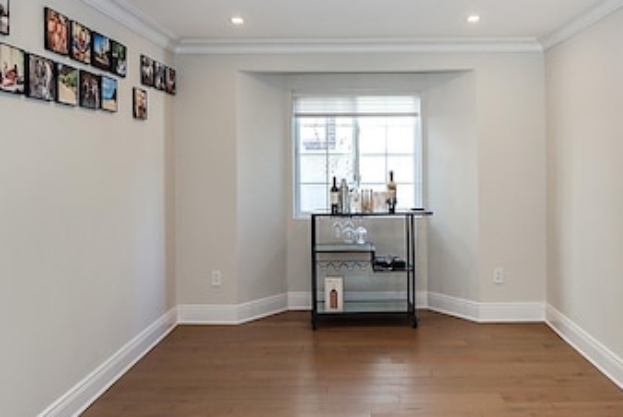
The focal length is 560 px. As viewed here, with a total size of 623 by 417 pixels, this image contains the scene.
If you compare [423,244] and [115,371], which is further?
[423,244]

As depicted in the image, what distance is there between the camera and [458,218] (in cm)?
487

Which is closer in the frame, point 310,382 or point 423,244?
point 310,382

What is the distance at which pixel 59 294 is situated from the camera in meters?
3.13

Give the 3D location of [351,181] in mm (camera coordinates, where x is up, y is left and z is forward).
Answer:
(255, -403, 5389)

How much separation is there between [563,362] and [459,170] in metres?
1.86

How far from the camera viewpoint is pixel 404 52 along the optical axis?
4.59 metres

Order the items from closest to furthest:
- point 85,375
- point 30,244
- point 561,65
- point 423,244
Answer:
point 30,244, point 85,375, point 561,65, point 423,244

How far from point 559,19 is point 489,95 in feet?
3.00

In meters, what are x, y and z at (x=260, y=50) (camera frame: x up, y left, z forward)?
(1.30, 0.39, 4.76)

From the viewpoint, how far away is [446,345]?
411cm

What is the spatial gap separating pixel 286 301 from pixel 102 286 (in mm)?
2159

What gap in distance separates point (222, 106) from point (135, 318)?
1830 mm

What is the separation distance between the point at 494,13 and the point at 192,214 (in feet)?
9.39

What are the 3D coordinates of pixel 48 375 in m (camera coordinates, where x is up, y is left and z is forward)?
(-0.83, 1.27, 3.02)

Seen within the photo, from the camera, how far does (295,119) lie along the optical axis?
5.45 m

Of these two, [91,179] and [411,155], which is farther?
[411,155]

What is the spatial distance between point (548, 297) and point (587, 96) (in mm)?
1774

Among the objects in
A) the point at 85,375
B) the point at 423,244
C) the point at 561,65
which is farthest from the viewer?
the point at 423,244

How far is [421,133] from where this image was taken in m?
5.27

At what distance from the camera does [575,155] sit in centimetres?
385

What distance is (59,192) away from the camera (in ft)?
10.2

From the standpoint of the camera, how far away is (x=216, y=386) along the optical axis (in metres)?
3.56
